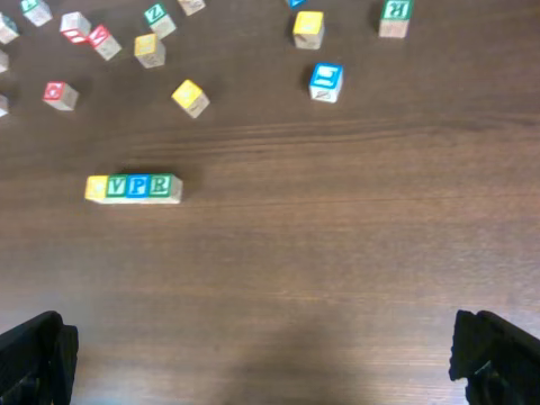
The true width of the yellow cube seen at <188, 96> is 1.7 in.
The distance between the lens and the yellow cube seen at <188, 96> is 18.4 in.
